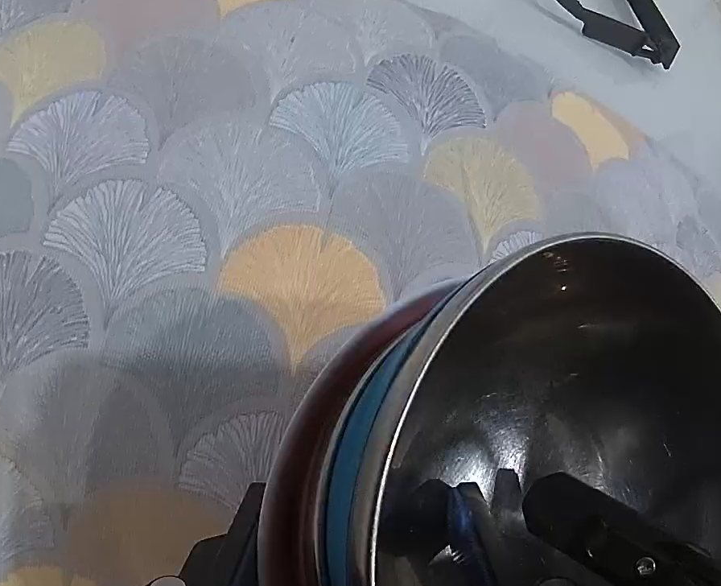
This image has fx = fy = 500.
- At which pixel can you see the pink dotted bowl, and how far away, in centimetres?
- I'd need a view that shows the pink dotted bowl, and this one doesn't.
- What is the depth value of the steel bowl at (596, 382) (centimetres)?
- The z-distance from the camera to the steel bowl at (596, 382) is 14cm.
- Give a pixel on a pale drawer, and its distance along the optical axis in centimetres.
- This photo doesn't show any pale drawer.
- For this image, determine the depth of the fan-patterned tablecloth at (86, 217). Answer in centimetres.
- From the viewpoint of this photo, the fan-patterned tablecloth at (86, 217) is 15cm away.
